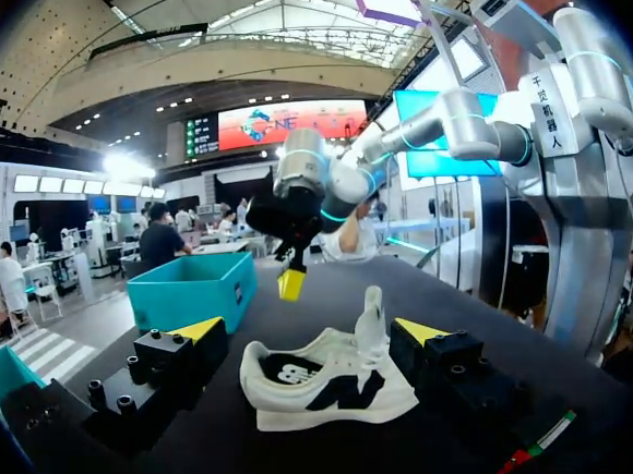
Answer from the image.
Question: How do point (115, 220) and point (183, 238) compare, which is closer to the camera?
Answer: Point (183, 238) is nearer.

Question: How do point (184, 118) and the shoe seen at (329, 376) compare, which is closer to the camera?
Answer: The shoe seen at (329, 376) is nearer.

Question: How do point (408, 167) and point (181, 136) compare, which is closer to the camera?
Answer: Point (408, 167) is nearer.

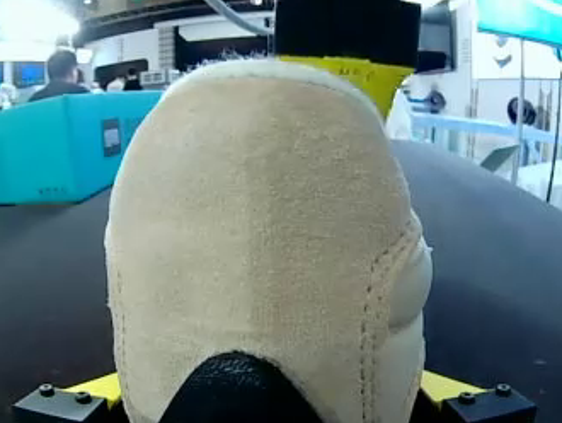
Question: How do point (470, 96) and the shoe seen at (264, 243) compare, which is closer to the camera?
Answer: The shoe seen at (264, 243) is nearer.

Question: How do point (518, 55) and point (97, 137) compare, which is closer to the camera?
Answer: Point (97, 137) is nearer.

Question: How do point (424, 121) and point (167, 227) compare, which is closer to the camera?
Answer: Point (167, 227) is nearer.

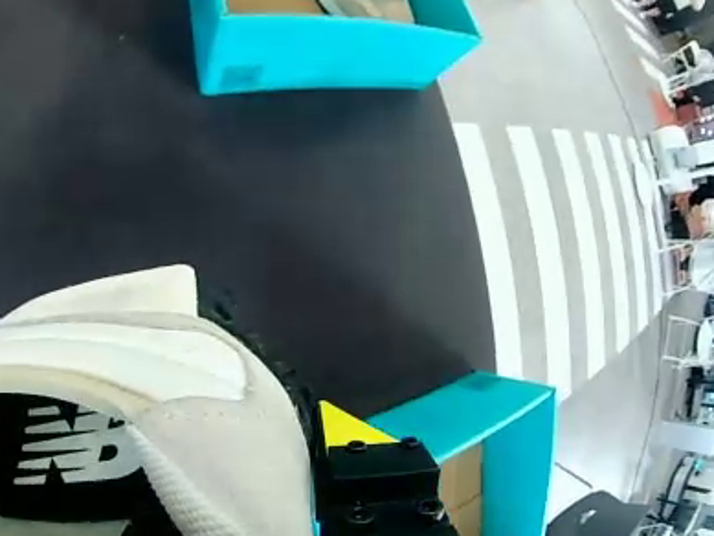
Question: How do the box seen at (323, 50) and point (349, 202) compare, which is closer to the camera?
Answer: The box seen at (323, 50) is nearer.

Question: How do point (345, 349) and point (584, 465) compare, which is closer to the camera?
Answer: Point (345, 349) is nearer.

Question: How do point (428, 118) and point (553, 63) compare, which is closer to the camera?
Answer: Point (428, 118) is nearer.

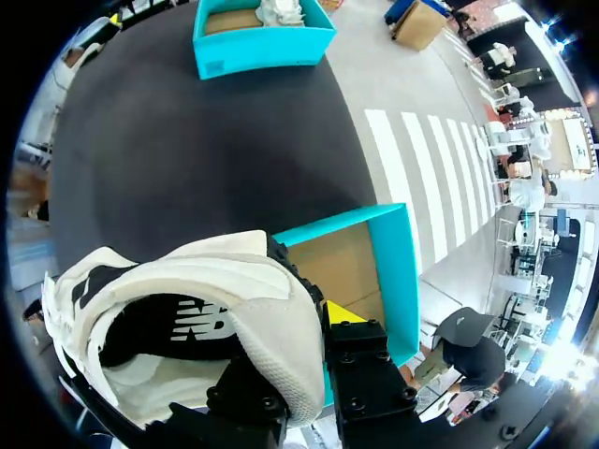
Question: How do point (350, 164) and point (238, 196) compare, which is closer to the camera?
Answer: Point (238, 196) is nearer.

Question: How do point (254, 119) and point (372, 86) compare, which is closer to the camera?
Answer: Point (254, 119) is nearer.

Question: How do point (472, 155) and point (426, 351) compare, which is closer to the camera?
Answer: Point (426, 351) is nearer.

